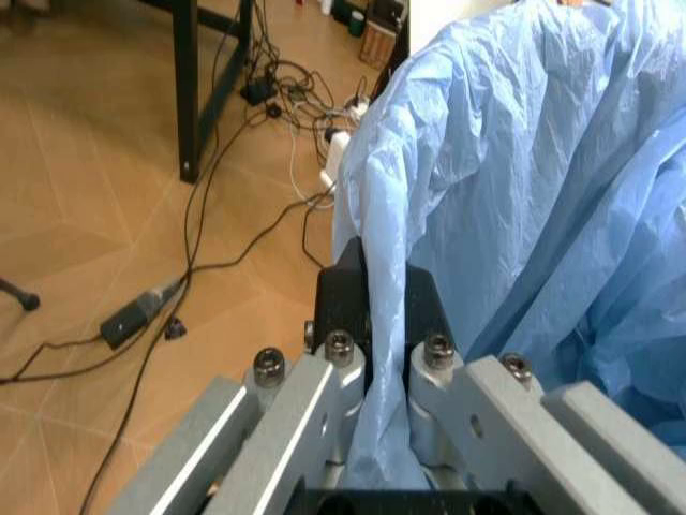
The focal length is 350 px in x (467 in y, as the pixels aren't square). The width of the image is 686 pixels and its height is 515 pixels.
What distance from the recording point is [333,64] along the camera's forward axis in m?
1.95

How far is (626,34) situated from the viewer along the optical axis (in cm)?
13.2

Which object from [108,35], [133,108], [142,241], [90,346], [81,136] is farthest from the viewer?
[108,35]

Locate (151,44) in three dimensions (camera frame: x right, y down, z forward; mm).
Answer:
(-863, -735, 1555)

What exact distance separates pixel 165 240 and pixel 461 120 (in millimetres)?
1086

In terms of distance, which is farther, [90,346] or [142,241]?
[142,241]

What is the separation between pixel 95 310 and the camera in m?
0.88

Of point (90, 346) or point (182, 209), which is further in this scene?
point (182, 209)

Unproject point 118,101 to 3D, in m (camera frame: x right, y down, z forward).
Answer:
(-0.849, -0.454, 1.302)

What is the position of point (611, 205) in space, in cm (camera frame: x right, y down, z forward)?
(11.0, -1.7, 14.2)

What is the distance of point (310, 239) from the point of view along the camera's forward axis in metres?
1.21

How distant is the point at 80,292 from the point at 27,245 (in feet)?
0.61

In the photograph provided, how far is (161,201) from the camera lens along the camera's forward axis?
3.668ft

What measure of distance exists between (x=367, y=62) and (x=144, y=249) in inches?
60.19

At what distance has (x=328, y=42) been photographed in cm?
207.1

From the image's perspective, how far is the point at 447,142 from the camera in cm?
13.0

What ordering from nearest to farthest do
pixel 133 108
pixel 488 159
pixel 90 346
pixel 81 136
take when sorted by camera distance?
pixel 488 159, pixel 90 346, pixel 81 136, pixel 133 108

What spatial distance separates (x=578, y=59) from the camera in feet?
0.42

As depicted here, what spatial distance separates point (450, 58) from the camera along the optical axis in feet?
0.39

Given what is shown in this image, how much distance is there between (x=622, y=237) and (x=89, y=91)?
163.0cm

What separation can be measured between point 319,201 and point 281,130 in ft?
1.13

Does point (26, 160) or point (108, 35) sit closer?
point (26, 160)

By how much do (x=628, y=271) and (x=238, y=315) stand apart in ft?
3.10
